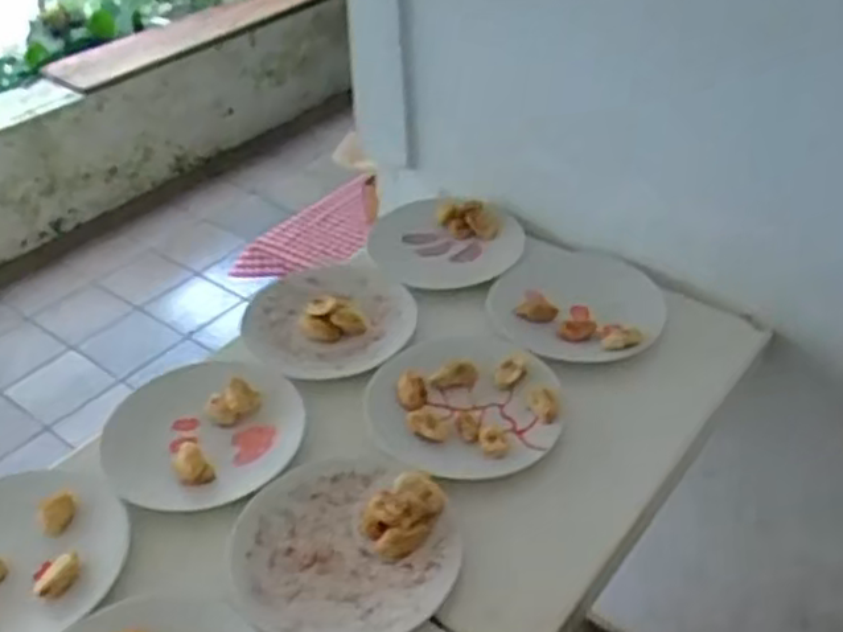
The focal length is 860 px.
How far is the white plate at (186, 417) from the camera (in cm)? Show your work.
Endpoints: (100, 437), (303, 437)
True size ~ 20.9 cm
Size in the image = 303 - 100 = 203 px
Depth = focal length * true size / size in the image = 860 * 20.9 / 203 = 88.5 cm
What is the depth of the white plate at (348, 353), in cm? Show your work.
Endpoints: (242, 339), (416, 304)
True size ~ 20.8 cm
Size in the image = sqrt((416 - 242)**2 + (339 - 304)**2) = 177 px
Depth = focal length * true size / size in the image = 860 * 20.8 / 177 = 101.1 cm
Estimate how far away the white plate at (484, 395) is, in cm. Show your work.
Endpoints: (364, 407), (560, 407)
True size ~ 20.3 cm
Size in the image = 560 - 364 = 196 px
Depth = focal length * true size / size in the image = 860 * 20.3 / 196 = 89.1 cm
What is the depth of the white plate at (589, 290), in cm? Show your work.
Endpoints: (488, 292), (665, 323)
True size ~ 21.3 cm
Size in the image = sqrt((665 - 488)**2 + (323 - 292)**2) = 180 px
Depth = focal length * true size / size in the image = 860 * 21.3 / 180 = 101.8 cm
